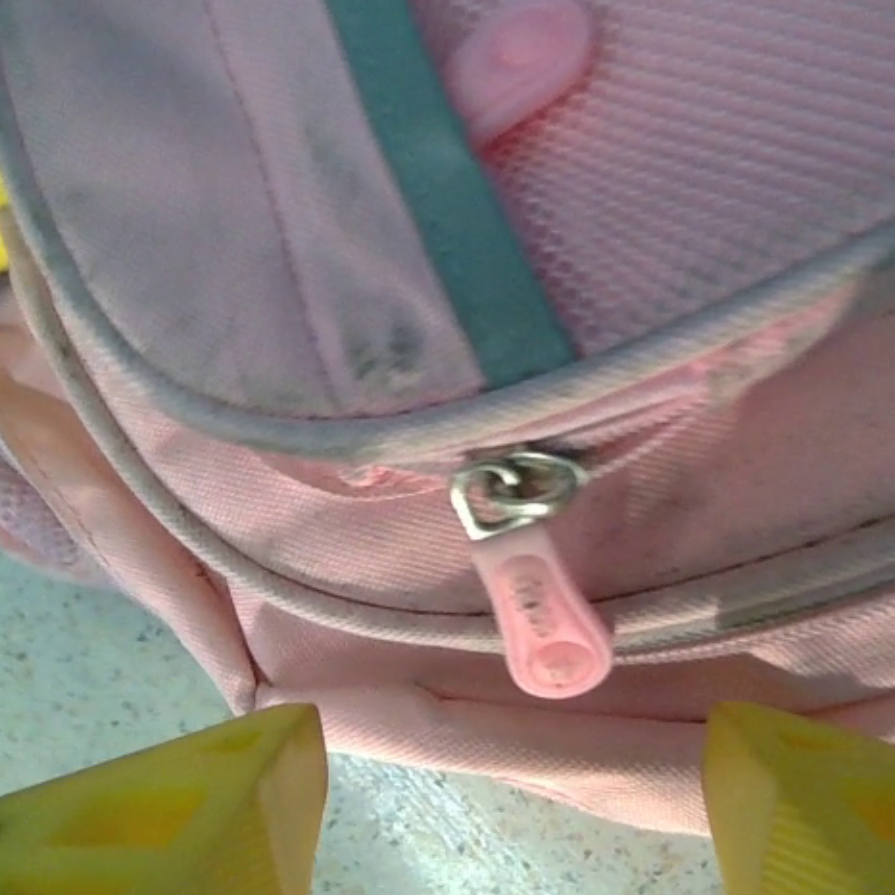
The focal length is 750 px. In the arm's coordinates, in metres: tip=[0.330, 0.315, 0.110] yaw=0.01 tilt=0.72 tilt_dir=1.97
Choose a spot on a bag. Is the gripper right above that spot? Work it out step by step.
Bag: pixel (540, 377)
Going straight down, the gripper lands at: (564, 715)
Gap right in the picture ≈ 0.010 m (measured parallel to the ground, though from here the point appears left of the landing spot)
Gap up in the picture ≈ 0.039 m
Picture right, in the arm's axes = (cos(yaw), sin(yaw)) = (cos(0.01), sin(0.01)) = (1.000, 0.010)
Picture up, in the arm's axes = (-sin(yaw), cos(yaw)) = (-0.010, 1.000)
Move = gap right * picture right + gap up * picture up = 0.010 * (1.000, 0.010) + 0.039 * (-0.010, 1.000) = (0.010, 0.039) m
New position = tip + move = (0.330, 0.315) + (0.010, 0.039) = (0.340, 0.354) m
Distance to move = sqrt(0.010^2 + 0.039^2) = 0.040 m
Lined up (within 0.02 m)? 0.040 >= 0.02, so no
